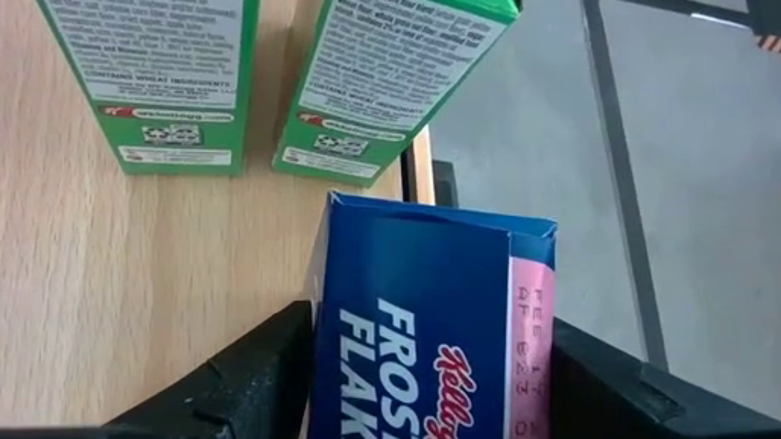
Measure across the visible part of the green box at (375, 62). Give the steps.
Physical size ≈ 3.9 cm
Edges: (313, 43), (457, 89)
Size in the image = √((457 - 313)² + (89 - 43)²) = 151 px
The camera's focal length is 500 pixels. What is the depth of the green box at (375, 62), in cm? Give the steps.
Depth = focal length × physical size / size in the image = 500 × 3.9 / 151 = 12.9 cm
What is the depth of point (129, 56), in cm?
11.3
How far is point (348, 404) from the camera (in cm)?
7.9
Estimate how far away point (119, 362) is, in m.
0.171
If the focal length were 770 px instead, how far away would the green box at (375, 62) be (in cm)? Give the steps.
Depth = focal length × physical size / size in the image = 770 × 3.9 / 151 = 19.9 cm
